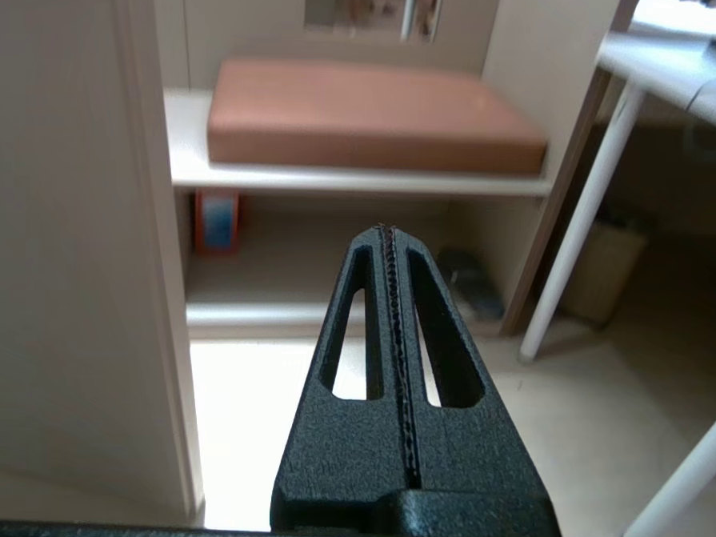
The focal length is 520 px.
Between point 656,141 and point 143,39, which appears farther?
point 656,141

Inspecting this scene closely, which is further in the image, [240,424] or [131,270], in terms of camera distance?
[240,424]

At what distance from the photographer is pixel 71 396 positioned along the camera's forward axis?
0.724m

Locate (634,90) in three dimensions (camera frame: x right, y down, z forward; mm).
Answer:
(474, -305, 908)

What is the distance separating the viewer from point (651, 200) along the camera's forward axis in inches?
72.05

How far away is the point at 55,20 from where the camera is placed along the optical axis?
1.385 ft

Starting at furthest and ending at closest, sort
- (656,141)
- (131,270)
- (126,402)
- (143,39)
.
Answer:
1. (656,141)
2. (126,402)
3. (131,270)
4. (143,39)

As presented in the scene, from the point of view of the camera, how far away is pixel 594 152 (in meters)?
1.120

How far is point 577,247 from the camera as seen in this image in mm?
1110

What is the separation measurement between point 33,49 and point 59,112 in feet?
0.184

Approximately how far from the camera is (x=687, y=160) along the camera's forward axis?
68.98 inches

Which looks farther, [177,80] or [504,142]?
[177,80]

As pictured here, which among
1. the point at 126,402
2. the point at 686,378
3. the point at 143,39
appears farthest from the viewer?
the point at 686,378

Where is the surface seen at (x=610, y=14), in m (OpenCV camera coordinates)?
(0.436, -0.440, 0.912)

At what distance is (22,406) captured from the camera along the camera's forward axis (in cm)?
76.1

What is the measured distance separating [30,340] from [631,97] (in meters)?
1.024

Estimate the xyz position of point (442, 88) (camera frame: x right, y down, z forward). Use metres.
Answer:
(0.206, -0.444, 1.289)

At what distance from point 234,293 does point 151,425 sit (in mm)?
531

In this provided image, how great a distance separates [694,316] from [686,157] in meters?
0.578

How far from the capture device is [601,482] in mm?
1044

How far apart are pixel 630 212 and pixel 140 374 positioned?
1213 millimetres

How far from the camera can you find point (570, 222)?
3.623ft

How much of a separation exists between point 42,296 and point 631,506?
3.551 feet
